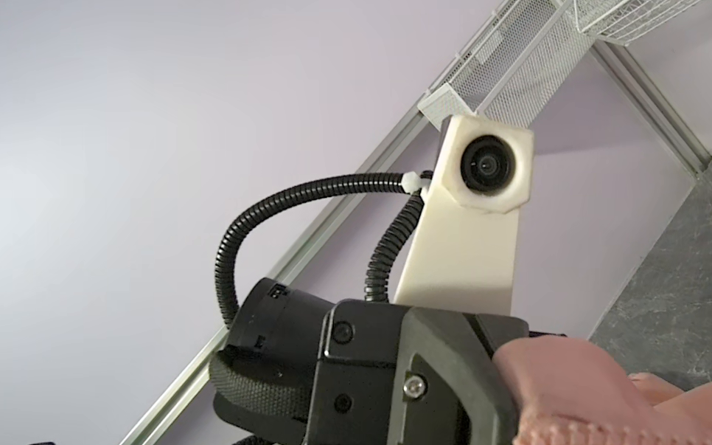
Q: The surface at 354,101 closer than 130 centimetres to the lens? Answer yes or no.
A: Yes
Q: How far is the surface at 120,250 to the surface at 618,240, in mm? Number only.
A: 685
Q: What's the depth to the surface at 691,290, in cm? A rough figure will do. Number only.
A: 53
